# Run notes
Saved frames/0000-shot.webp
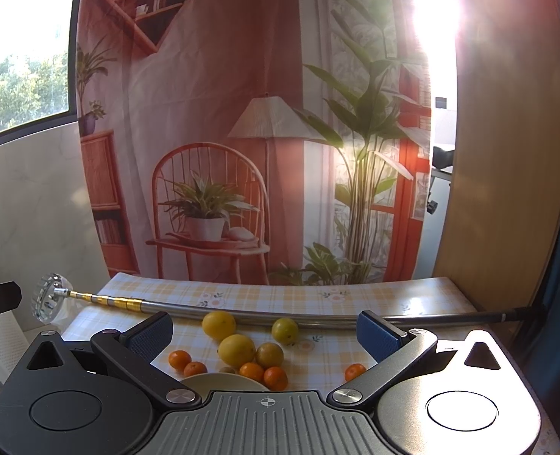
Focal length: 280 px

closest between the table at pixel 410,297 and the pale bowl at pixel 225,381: pale bowl
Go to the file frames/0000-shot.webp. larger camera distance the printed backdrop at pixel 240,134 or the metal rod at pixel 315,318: printed backdrop
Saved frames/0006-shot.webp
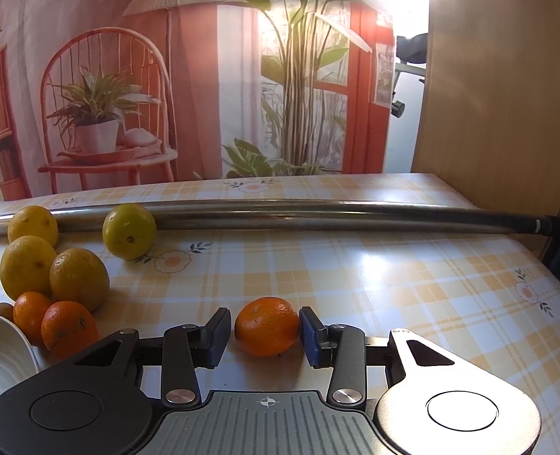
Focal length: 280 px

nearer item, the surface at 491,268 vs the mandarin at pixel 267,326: mandarin at pixel 267,326
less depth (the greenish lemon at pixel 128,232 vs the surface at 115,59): greenish lemon at pixel 128,232
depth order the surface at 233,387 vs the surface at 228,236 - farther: surface at 228,236
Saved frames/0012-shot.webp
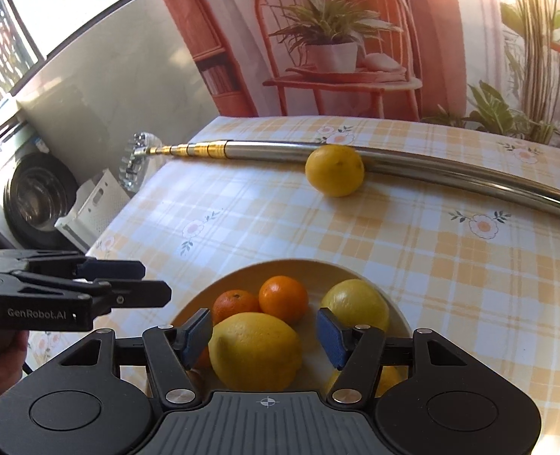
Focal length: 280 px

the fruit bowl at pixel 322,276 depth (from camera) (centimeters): 21
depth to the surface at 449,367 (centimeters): 6
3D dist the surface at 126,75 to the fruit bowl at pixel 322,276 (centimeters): 128
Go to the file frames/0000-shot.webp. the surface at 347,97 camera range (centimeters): 73
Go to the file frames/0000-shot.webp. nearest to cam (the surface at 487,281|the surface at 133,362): surface at 133,362
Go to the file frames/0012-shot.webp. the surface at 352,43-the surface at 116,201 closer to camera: surface at 352,43
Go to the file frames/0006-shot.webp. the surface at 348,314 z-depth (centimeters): 18
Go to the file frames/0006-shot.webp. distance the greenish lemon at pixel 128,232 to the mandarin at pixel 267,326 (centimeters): 15
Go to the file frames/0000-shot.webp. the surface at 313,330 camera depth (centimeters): 51
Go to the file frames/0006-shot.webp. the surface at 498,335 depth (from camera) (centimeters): 15
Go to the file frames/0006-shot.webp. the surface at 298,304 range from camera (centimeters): 19
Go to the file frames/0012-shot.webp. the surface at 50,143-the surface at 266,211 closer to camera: surface at 266,211
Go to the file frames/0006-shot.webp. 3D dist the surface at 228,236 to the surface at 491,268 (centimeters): 26
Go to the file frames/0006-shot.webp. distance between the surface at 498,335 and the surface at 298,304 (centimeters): 16
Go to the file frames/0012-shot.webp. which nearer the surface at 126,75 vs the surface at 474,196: surface at 474,196
